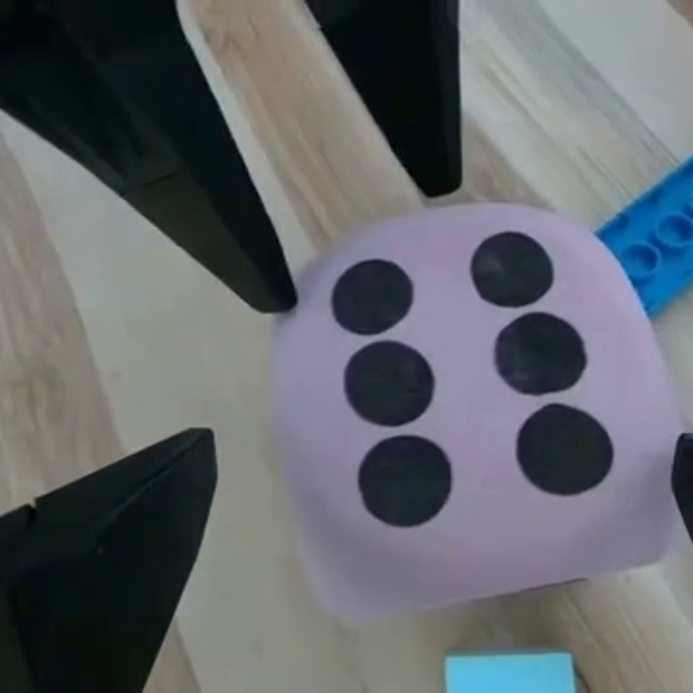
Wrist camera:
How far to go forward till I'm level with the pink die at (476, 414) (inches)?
0.4 inches

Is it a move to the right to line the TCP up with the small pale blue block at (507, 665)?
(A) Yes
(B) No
A

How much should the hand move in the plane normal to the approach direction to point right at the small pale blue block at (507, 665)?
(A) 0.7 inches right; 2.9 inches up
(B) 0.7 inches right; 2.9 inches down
B

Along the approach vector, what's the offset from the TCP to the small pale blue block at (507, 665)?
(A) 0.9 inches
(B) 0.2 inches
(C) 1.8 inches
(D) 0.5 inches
A

